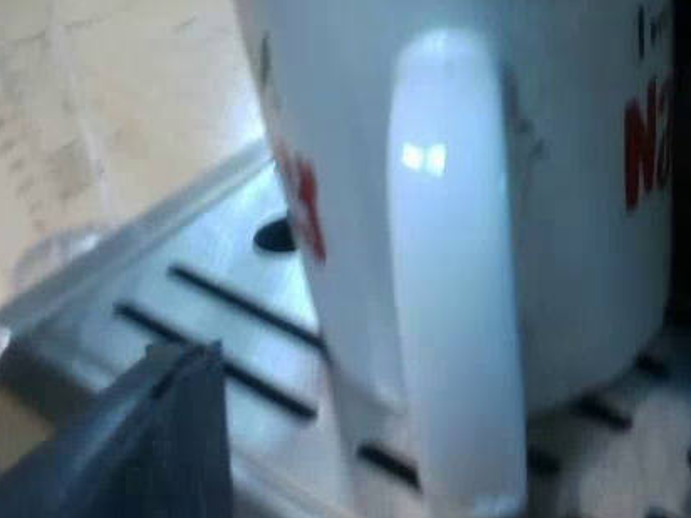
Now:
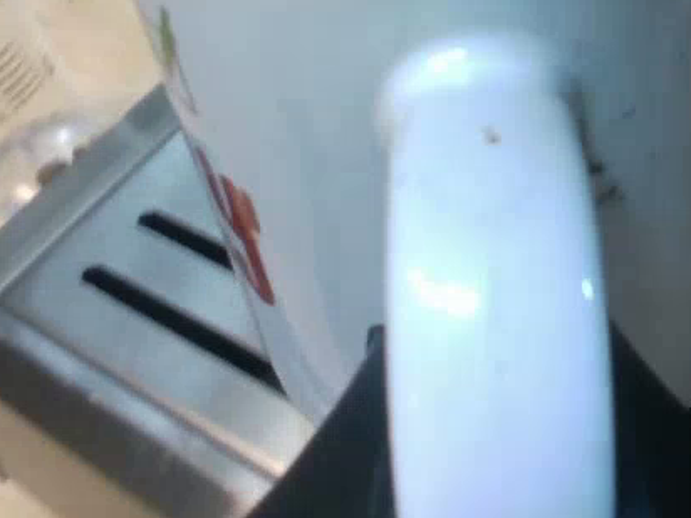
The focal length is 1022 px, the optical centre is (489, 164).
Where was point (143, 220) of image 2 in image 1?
[173, 270]
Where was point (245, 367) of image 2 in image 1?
[244, 381]
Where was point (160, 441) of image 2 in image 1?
hidden
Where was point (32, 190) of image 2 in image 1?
hidden
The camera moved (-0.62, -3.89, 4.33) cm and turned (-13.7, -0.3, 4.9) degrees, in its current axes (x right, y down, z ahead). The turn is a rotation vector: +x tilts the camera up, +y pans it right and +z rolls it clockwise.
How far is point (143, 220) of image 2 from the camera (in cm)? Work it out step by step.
Match in image 1: (173, 270)
Lens distortion: small
Corrected for the turn = (173, 270) rotated by (13.7, 0.3, -4.9) degrees = (178, 51)
Parallax in y = 51 - 220 = -169 px
Pixels from centre = 51 - 164 = -113 px
Depth = (focal length * move down - pixels from centre * move ahead) / parallax = (1022 * (-3.89) - (-113) * 4.33) / (-169) = (-3975.58 - (-489.29)) / (-169) = -3486.29 / (-169) = 20.6 cm
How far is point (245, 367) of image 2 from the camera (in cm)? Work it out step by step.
Match in image 1: (244, 381)
Lens distortion: small
Corrected for the turn = (244, 381) rotated by (13.7, 0.3, -4.9) degrees = (264, 153)
Parallax in y = 153 - 367 = -214 px
Pixels from centre = 153 - 164 = -11 px
Depth = (focal length * move down - pixels from centre * move ahead) / parallax = (1022 * (-3.89) - (-11) * 4.33) / (-214) = (-3975.58 - (-47.63)) / (-214) = -3927.95 / (-214) = 18.4 cm
